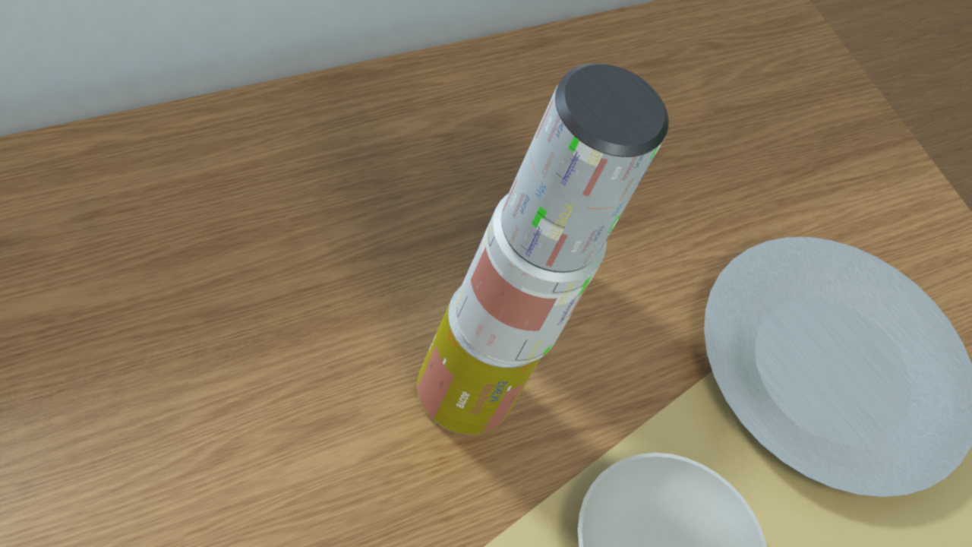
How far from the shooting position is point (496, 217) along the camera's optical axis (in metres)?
0.834

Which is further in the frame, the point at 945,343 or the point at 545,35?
the point at 545,35

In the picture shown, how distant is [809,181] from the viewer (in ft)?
4.043

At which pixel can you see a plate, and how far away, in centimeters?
(841, 366), 111.3 centimeters

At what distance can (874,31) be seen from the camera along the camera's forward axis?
2702 millimetres

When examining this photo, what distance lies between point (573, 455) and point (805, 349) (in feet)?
0.776

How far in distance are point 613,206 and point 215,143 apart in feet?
1.428

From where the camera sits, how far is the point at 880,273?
3.817ft

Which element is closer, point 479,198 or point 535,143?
point 535,143

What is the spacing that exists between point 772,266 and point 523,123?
0.248 meters

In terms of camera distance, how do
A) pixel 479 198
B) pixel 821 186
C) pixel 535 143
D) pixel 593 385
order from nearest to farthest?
pixel 535 143
pixel 593 385
pixel 479 198
pixel 821 186

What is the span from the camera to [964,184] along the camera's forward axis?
8.270 feet

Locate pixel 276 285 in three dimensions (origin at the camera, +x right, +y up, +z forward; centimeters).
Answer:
(-16.0, -0.9, 102.4)

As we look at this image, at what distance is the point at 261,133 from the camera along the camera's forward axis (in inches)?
43.35

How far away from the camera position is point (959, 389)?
1115 millimetres

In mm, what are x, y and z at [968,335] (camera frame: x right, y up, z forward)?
(423, -54, 1178)

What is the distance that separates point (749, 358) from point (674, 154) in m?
0.216

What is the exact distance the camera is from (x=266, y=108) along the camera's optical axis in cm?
111.7
